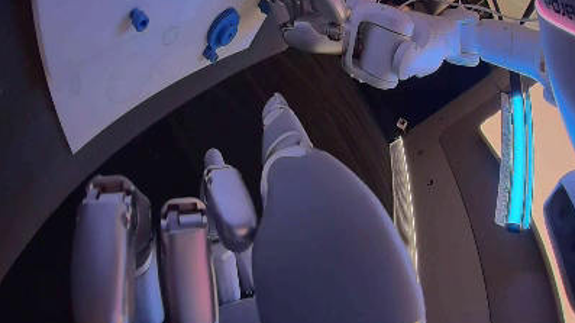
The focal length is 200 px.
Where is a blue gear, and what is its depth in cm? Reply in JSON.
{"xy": [225, 26], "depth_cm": 25.1}
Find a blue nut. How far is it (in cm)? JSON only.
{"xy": [139, 22], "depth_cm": 11.3}
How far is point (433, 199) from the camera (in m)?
1.40
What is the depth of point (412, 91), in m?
2.12
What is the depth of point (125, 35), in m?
0.12
